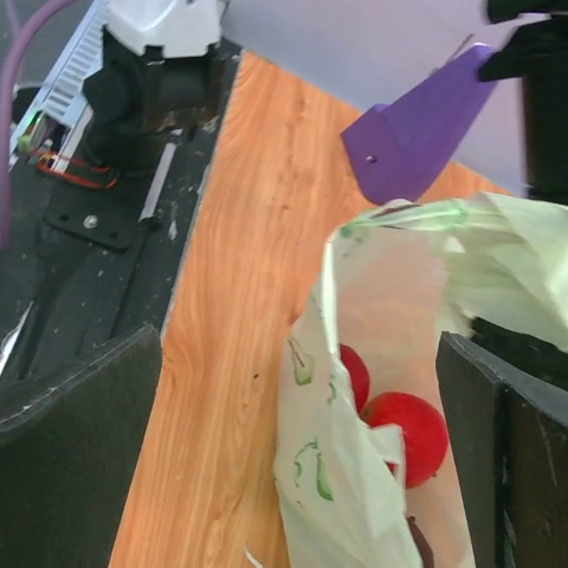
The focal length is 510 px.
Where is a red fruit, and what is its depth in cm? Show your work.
Pixel: (400, 408)
Edge pixels: (386, 393), (436, 470)
Span in the image = √((436 − 386)² + (470 − 393)²) = 92 px
Actual span ≈ 7.9 cm
Distance from the camera = focal length × actual span ÷ span in the image = 510 × 7.9 ÷ 92 = 43.8 cm
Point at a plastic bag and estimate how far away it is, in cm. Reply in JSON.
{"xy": [522, 263], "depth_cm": 18.6}
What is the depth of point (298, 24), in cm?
67.0
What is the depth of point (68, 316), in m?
0.387
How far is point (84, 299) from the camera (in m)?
0.399
